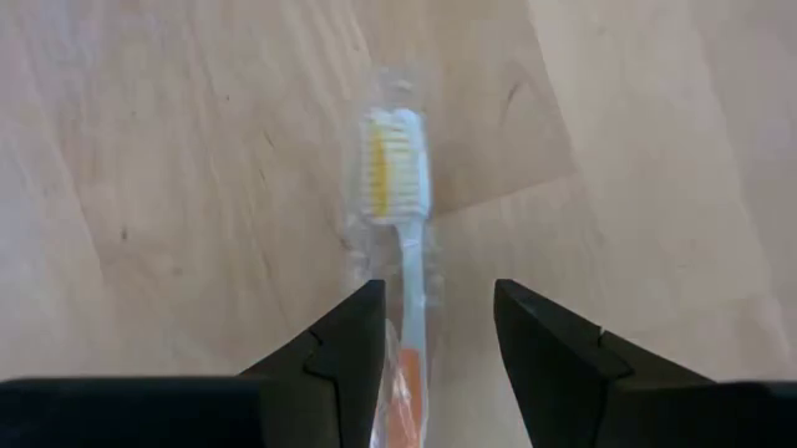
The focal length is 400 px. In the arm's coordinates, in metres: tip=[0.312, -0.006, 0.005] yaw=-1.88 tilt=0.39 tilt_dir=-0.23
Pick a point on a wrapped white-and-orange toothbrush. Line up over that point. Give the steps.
Wrapped white-and-orange toothbrush: at (401, 224)
Spot straight below the gripper: (436, 289)
Gap right in the picture ≈ -0.010 m
Gap up in the picture ≈ 0.019 m
Picture right, in the arm's axes = (cos(yaw), sin(yaw)) = (cos(-1.88), sin(-1.88)) = (-0.304, -0.953)
Picture up, in the arm's axes = (-sin(yaw), cos(yaw)) = (0.953, -0.304)
Move = gap right × picture right + gap up × picture up = -0.010 × (-0.304, -0.953) + 0.019 × (0.953, -0.304) = (0.021, 0.004) m
Target = tip + move = (0.312, -0.006) + (0.021, 0.004) = (0.333, -0.002) m
Length of the move = √(0.021² + 0.004²) = 0.021 m
Lined up to begin with (within 0.02 m)? 0.021 ≥ 0.02, so no
